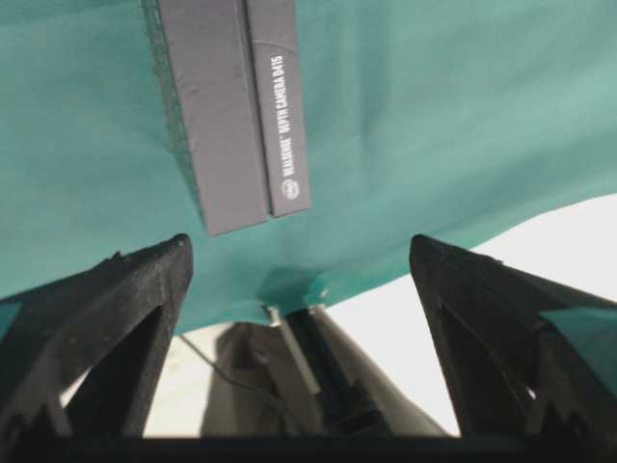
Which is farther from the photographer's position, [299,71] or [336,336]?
[336,336]

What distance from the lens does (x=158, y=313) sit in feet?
0.469

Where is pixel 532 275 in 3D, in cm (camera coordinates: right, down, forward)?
(4.7, 1.0, 12.2)

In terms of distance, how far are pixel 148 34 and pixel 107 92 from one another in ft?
0.144

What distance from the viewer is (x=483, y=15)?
15.22 inches

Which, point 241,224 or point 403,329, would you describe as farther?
point 403,329

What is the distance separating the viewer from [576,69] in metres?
0.438

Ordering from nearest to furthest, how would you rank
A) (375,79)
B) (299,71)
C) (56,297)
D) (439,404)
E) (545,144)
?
(56,297)
(299,71)
(375,79)
(545,144)
(439,404)

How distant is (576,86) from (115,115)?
1.069 ft

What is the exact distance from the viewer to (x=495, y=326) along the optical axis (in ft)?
0.355

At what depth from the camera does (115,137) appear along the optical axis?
0.347m

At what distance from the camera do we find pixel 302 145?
11.39 inches

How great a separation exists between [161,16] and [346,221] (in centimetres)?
23.2

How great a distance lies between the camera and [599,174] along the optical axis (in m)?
0.512

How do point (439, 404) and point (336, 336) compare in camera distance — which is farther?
point (439, 404)

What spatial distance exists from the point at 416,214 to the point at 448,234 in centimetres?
4.1

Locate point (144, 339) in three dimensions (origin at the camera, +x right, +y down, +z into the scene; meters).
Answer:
(-0.035, 0.025, 0.139)

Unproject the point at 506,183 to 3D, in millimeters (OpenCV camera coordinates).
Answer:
(162, -34, 477)

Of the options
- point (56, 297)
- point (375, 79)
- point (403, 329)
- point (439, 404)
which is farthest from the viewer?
point (439, 404)

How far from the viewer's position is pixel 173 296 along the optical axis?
0.490ft

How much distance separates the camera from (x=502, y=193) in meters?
0.481

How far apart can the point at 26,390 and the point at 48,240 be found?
0.299 metres

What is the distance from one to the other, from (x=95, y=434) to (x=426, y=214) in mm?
371
